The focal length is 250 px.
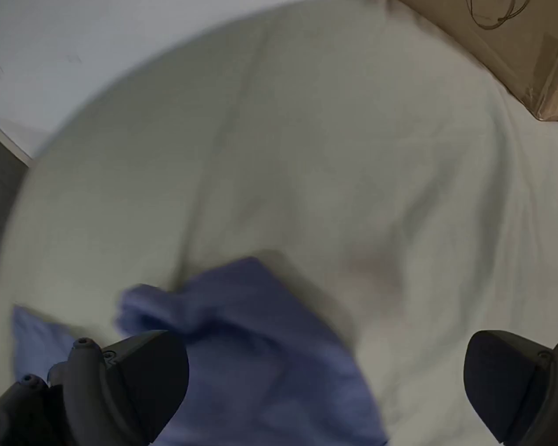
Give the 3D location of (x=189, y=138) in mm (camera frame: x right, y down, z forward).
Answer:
(-102, -92, 259)

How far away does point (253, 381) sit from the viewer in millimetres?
136

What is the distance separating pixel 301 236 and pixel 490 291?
0.442 feet

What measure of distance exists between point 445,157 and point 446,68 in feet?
0.490

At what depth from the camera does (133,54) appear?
55.4 centimetres

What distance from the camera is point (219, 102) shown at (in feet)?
0.902

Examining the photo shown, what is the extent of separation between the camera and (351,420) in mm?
111

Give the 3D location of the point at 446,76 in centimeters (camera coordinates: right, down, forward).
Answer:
(18.0, -16.7, 20.2)

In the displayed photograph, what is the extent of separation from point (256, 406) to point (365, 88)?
288 millimetres

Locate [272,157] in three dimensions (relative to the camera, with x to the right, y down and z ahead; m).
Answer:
(-0.006, -0.056, 0.209)

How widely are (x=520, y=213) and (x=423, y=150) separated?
0.095 m

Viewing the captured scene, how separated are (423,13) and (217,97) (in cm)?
40.4

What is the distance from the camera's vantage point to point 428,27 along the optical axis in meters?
0.257

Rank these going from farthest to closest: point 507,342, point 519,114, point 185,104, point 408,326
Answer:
point 185,104, point 519,114, point 408,326, point 507,342

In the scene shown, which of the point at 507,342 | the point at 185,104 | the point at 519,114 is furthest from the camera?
the point at 185,104

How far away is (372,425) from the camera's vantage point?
0.350 feet

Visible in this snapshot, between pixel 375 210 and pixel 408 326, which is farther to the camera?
pixel 375 210

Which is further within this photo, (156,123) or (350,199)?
(156,123)

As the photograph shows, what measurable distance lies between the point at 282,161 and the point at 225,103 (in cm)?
13.0

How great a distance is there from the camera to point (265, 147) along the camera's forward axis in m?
0.217

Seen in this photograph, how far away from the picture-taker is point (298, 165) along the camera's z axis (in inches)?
7.78

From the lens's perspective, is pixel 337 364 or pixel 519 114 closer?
pixel 337 364

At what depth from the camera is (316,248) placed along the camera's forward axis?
164mm
